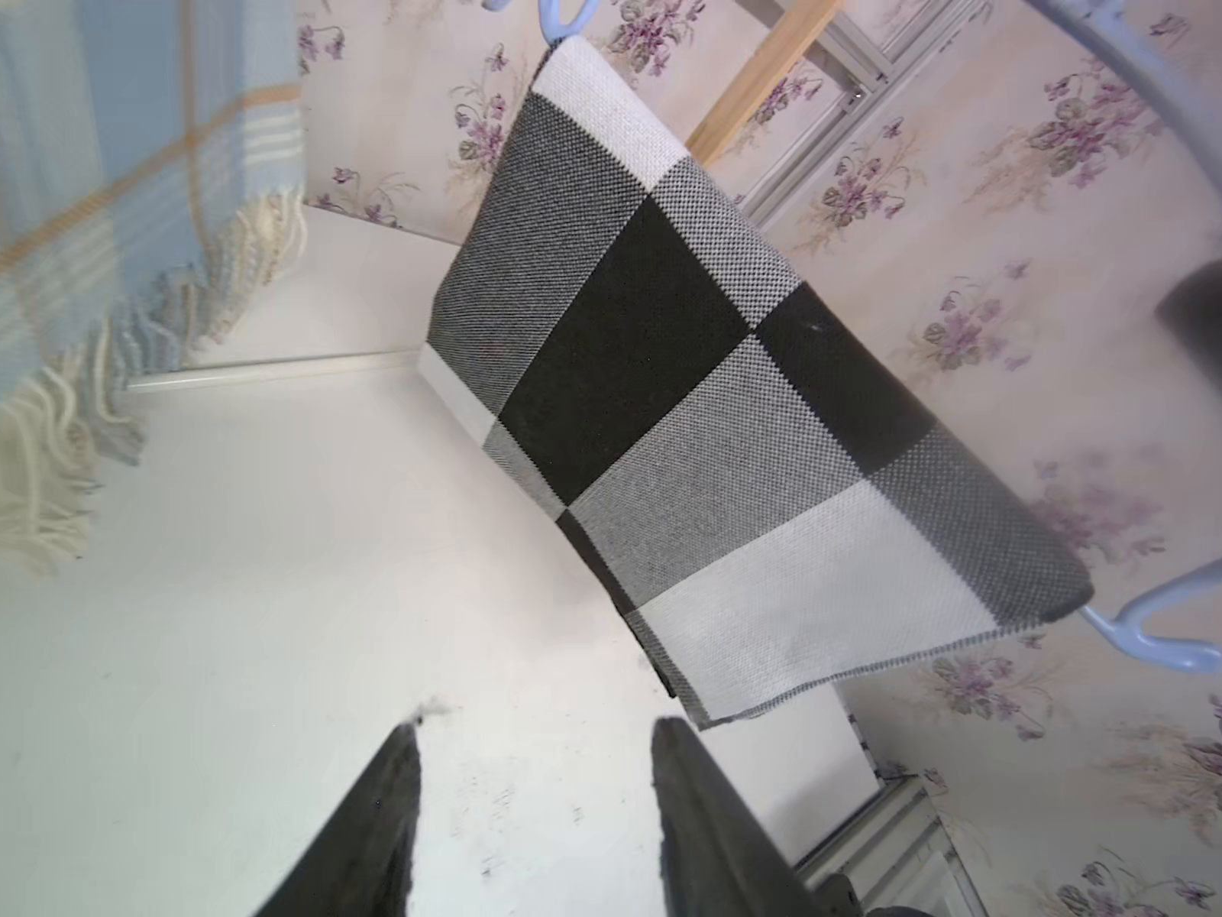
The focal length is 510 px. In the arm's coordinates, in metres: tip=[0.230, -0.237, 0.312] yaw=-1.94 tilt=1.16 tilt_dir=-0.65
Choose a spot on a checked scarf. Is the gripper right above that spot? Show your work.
Checked scarf: at (693, 380)
Going straight down, the gripper lands at: (271, 803)
Error right in the picture ≈ 0.092 m
Error up in the picture ≈ 0.143 m
Picture right, in the arm's axes = (cos(yaw), sin(yaw)) = (cos(-1.94), sin(-1.94)) = (-0.361, -0.933)
Picture up, in the arm's axes = (-sin(yaw), cos(yaw)) = (0.933, -0.361)
Move = error right × picture right + error up × picture up = 0.092 × (-0.361, -0.933) + 0.143 × (0.933, -0.361) = (0.100, -0.137) m
Target = tip + move = (0.230, -0.237) + (0.100, -0.137) = (0.330, -0.374) m
Length of the move = √(0.100² + (-0.137)²) = 0.170 m
Lined up (within 0.02 m)? 0.170 ≥ 0.02, so no
